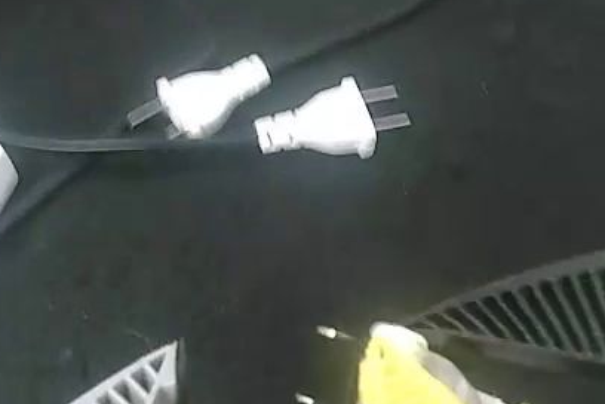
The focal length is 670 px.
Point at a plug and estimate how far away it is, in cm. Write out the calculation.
Pixel: (332, 124)
Edge pixels: (315, 93), (344, 154)
Span in pixels = √((344 − 315)² + (154 − 93)²) = 68 px
Real span ≈ 2.3 cm
Depth = focal length × real span / span in pixels = 670 × 2.3 / 68 = 22.7 cm
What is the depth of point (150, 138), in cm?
22.8
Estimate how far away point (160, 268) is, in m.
0.208
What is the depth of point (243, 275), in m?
0.207
